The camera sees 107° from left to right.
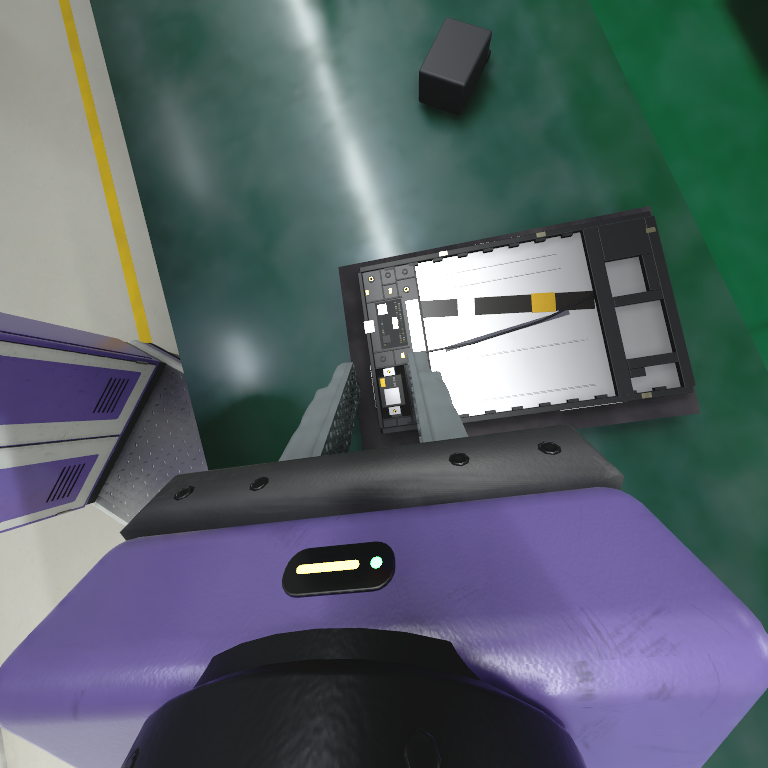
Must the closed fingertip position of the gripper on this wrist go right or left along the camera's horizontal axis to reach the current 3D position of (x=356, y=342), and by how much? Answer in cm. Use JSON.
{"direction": "left", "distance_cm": 2.1}

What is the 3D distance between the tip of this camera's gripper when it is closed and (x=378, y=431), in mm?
50

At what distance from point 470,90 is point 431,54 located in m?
0.04

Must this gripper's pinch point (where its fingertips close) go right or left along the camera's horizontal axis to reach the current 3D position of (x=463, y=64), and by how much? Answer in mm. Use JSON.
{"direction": "right", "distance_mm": 62}

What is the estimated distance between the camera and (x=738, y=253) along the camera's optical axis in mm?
209

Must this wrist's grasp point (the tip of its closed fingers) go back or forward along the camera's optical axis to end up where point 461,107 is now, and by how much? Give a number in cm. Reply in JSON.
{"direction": "forward", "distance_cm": 4.8}

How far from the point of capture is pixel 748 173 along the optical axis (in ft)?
0.70

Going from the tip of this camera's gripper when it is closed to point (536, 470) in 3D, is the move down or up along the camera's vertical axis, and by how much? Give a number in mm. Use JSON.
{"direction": "down", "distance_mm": 25}

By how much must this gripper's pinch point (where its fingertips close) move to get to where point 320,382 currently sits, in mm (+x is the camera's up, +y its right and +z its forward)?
(-5, -53, 51)

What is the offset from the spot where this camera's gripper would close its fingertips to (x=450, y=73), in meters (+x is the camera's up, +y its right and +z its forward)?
(0.235, 0.052, 0.033)

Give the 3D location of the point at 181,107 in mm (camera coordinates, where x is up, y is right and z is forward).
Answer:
(267, -196, 272)

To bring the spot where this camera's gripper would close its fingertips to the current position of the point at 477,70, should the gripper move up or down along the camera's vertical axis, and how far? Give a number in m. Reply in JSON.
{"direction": "up", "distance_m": 0.246}

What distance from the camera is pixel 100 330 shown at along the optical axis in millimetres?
1136

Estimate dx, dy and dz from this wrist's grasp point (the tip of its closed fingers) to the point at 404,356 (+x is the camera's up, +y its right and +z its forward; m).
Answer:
(0.014, 0.016, 0.021)

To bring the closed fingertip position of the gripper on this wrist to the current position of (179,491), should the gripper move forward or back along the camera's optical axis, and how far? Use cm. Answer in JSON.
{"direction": "back", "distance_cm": 11.1}

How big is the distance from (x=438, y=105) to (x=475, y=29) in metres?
0.05

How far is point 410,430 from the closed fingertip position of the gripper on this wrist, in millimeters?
48

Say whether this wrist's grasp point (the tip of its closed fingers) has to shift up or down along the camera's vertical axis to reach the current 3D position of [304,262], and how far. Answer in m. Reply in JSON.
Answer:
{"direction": "up", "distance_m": 0.100}

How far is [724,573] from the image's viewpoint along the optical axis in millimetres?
196

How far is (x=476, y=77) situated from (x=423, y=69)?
4.7 cm
